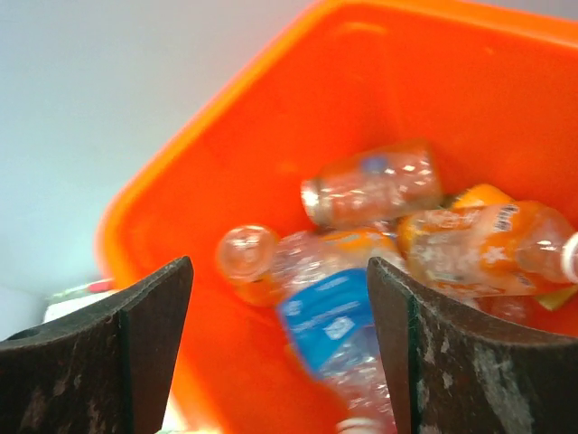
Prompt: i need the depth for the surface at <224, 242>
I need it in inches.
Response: Maybe 13.1 in.

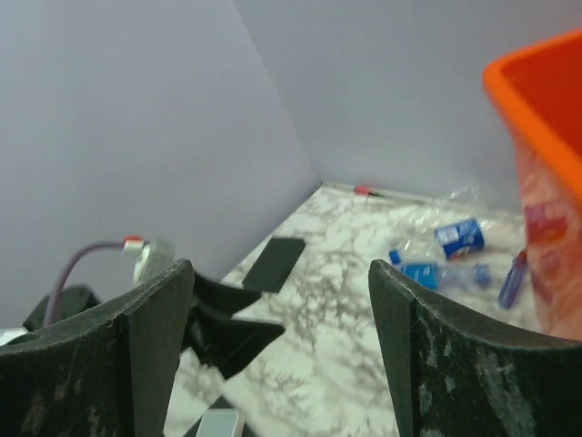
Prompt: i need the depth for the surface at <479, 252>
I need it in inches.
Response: Maybe 26.3 in.

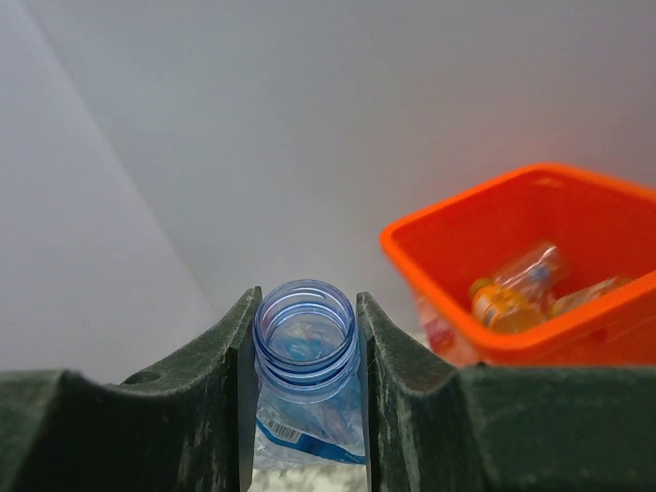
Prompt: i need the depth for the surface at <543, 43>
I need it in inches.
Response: Maybe 21.4 in.

